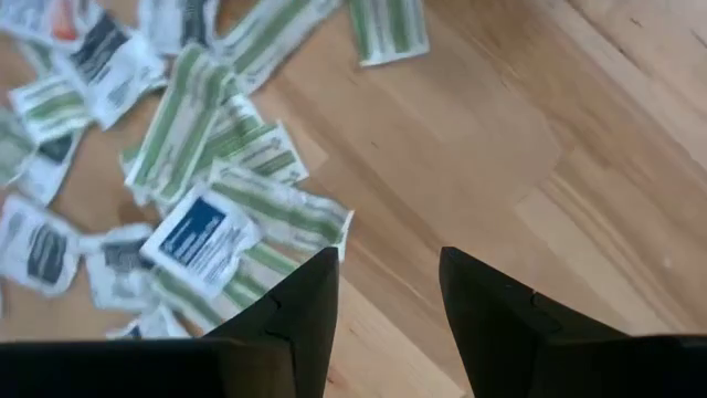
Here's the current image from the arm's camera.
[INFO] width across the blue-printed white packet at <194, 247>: 1.9 in.
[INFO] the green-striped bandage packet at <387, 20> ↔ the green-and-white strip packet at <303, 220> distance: 4.4 in.
